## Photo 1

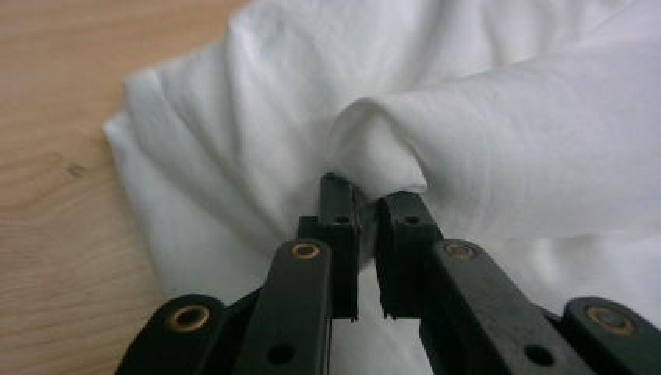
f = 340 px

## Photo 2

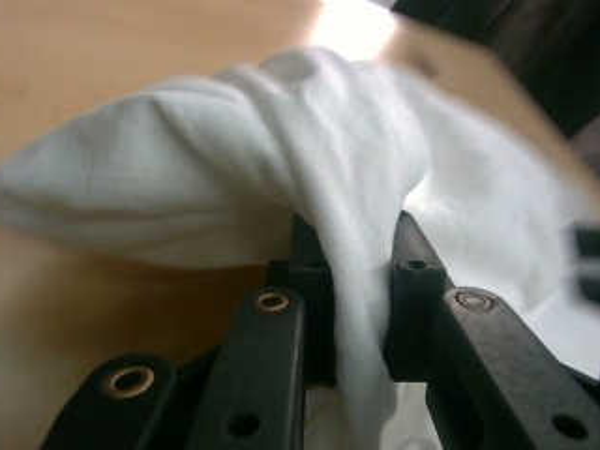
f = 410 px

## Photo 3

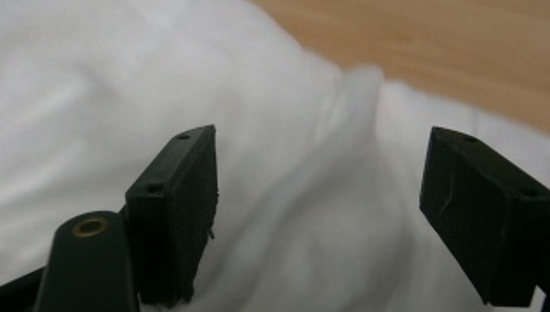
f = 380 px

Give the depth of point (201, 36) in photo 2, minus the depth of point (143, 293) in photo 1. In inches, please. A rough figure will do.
7 in

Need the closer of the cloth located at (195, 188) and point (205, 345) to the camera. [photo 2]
the cloth located at (195, 188)

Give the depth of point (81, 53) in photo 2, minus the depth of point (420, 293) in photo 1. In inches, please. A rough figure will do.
5 in

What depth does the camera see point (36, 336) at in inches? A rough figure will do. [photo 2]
approx. 5 in

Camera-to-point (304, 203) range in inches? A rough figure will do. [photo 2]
approx. 4 in

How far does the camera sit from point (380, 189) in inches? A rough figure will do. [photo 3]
approx. 6 in

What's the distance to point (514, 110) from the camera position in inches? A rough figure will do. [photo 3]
approx. 7 in

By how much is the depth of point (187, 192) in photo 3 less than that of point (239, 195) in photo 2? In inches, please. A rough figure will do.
1 in

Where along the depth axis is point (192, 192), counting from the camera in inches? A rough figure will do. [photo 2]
approx. 4 in

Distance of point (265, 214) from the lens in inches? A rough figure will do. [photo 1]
approx. 4 in

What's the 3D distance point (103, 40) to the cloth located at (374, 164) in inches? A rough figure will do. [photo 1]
approx. 6 in

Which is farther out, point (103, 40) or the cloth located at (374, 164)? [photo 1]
point (103, 40)

